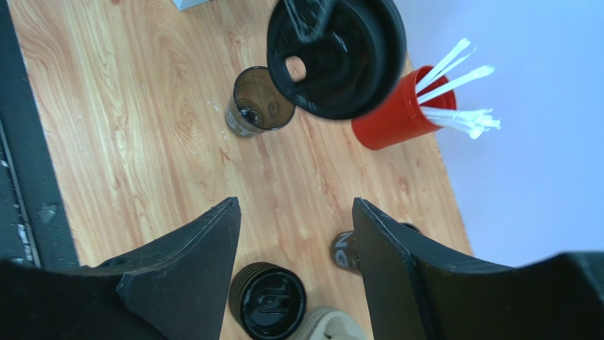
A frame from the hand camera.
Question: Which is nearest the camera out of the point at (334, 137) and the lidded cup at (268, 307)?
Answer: the lidded cup at (268, 307)

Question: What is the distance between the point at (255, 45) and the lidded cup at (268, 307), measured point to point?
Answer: about 410 millimetres

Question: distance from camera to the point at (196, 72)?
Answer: about 459 millimetres

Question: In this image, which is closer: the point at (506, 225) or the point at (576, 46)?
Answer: the point at (576, 46)

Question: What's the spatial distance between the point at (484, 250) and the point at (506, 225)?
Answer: about 84 millimetres

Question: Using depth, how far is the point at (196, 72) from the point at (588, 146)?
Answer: about 638 millimetres

